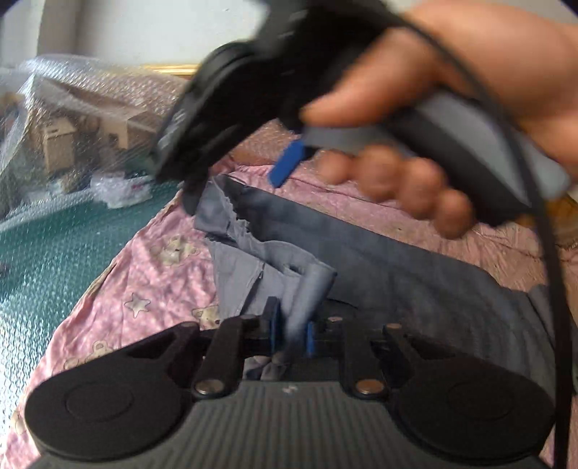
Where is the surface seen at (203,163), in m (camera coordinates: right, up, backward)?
(-0.054, 0.049, -0.153)

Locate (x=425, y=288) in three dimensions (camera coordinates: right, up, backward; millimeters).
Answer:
(182, -62, -328)

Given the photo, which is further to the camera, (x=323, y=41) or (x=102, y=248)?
(x=102, y=248)

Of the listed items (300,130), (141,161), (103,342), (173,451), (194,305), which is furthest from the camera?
(141,161)

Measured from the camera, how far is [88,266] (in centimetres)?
28.0

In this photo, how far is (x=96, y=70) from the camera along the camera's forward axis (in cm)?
30.7

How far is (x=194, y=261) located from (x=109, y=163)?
30.2 cm

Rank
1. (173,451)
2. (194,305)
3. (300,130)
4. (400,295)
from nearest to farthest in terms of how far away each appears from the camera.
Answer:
(173,451) < (300,130) < (194,305) < (400,295)

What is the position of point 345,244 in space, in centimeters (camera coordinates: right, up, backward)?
(7.5, -0.3, -36.0)

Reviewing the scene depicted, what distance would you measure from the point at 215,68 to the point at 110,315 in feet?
0.835

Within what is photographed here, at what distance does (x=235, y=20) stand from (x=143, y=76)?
0.718 ft

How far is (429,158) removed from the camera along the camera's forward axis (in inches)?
3.91

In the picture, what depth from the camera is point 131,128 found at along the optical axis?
0.402 m

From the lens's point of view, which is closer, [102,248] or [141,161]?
[102,248]

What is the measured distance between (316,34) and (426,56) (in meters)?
0.056

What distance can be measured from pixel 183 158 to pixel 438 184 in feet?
0.445

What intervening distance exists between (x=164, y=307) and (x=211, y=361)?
8.76 inches

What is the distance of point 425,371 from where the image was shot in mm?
62

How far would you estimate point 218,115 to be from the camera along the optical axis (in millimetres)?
129

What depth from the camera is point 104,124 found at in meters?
0.370

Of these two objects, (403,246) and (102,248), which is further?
(403,246)

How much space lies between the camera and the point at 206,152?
0.484 ft

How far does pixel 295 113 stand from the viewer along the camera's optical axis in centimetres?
15.3
